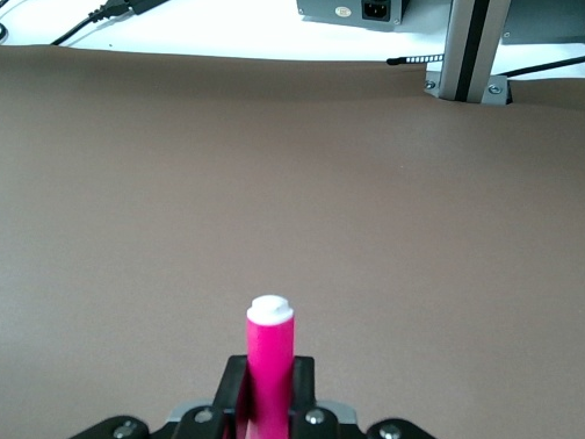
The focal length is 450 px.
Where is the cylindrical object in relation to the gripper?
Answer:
Between the gripper's black fingers
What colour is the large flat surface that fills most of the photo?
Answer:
The large flat surface is brown.
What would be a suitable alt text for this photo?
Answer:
A robot gripper holds a bright pink, white-tipped cylinder upright over a plain brown surface.
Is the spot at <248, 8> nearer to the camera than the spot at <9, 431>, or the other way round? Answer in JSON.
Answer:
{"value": "spot at <9, 431>"}
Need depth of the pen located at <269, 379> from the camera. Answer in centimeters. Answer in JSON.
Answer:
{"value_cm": 14}
